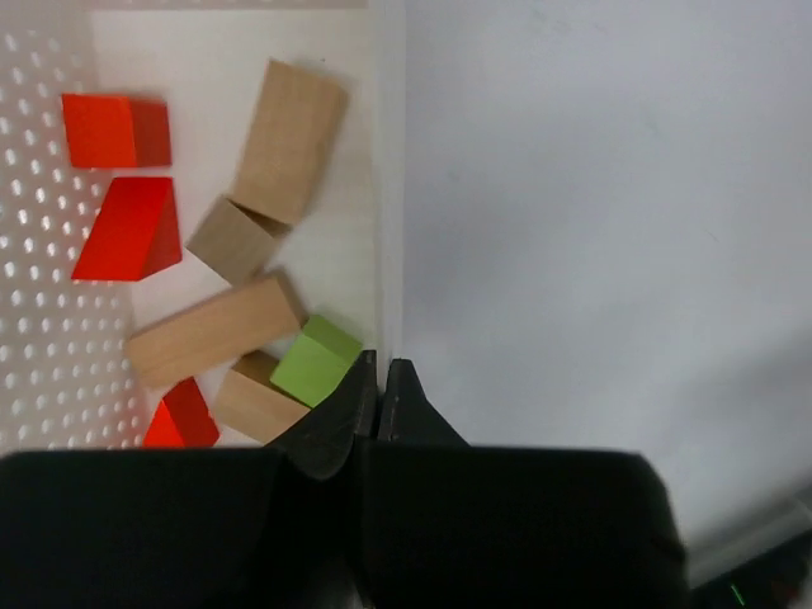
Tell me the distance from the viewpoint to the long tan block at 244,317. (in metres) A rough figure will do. 0.20 m
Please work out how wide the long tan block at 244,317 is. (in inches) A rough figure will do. 1 in
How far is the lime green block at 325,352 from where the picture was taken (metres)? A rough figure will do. 0.20 m
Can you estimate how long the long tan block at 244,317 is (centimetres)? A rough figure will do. 7 cm
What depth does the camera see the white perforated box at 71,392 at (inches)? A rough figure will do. 8 in
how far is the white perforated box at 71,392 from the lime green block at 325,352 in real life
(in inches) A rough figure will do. 4 in
